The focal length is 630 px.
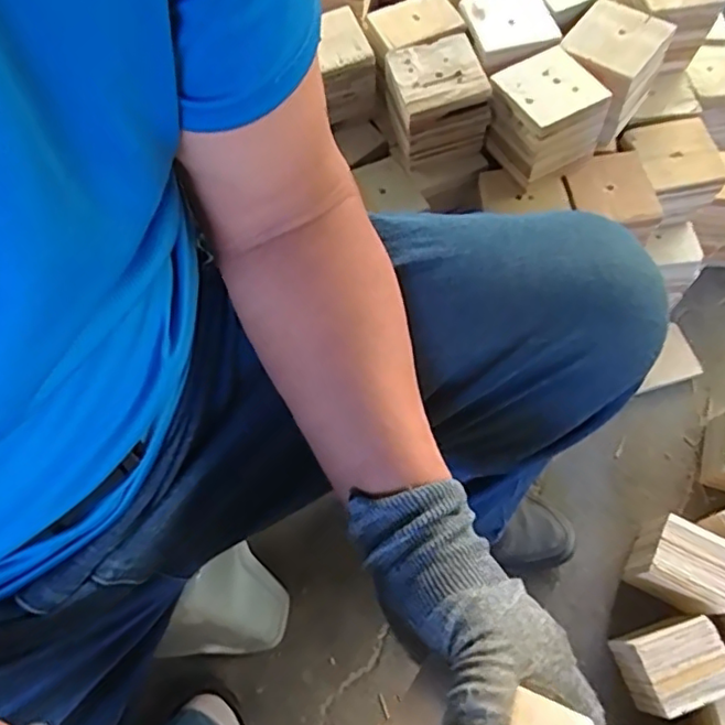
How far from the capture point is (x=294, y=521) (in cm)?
84.2

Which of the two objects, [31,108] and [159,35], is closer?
[31,108]

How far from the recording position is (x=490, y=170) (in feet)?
2.391

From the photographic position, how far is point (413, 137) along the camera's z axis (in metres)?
0.682

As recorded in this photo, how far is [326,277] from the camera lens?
0.367 meters

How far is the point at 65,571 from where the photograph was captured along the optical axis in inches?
13.29

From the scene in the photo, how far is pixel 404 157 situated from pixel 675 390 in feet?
1.747

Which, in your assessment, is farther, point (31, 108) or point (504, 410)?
point (504, 410)

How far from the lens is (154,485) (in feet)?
1.204

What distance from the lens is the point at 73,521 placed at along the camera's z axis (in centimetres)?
32.4

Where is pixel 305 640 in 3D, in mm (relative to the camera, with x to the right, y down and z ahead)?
(-70, 343, 779)

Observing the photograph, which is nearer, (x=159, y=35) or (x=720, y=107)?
(x=159, y=35)

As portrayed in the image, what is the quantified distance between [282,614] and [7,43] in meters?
0.704

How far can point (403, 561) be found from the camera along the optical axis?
347 mm

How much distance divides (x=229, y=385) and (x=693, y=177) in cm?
60.2

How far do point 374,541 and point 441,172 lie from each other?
1.632ft

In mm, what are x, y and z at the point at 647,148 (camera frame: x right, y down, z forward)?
(339, -255, 752)

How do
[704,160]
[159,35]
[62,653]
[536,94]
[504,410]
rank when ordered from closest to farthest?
[159,35], [62,653], [504,410], [536,94], [704,160]

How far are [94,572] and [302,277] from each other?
20.0 cm

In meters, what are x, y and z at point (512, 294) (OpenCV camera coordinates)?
(0.098, -0.044, 0.413)

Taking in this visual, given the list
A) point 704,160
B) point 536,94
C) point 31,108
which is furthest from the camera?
point 704,160

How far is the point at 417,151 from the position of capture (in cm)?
70.8

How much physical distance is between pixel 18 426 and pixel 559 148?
585 millimetres
